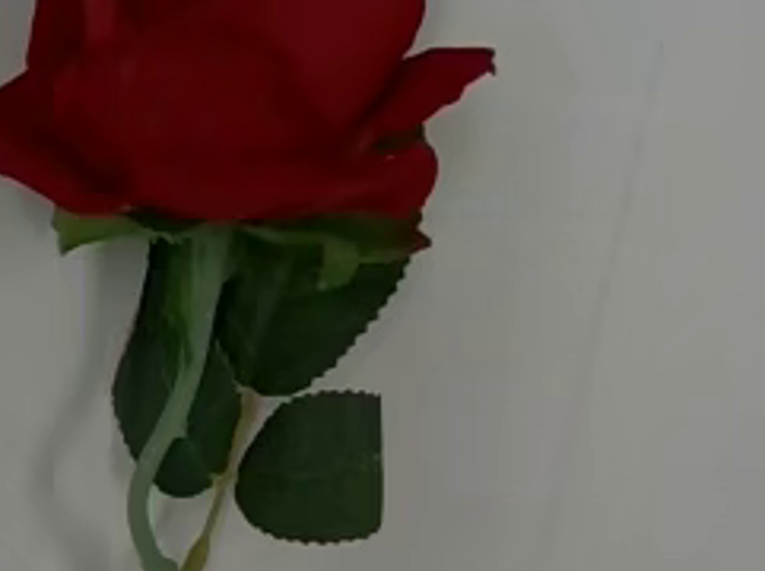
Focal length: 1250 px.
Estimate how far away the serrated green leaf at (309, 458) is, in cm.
27.3
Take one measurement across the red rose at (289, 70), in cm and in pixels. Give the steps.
Real size ~ 8.1 cm
Endpoints: (36, 1), (437, 110)
Apparent size = sqrt((437 - 36)**2 + (110 - 1)**2) = 416 px
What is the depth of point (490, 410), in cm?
30.1
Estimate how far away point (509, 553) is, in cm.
31.3
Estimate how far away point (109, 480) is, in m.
0.28
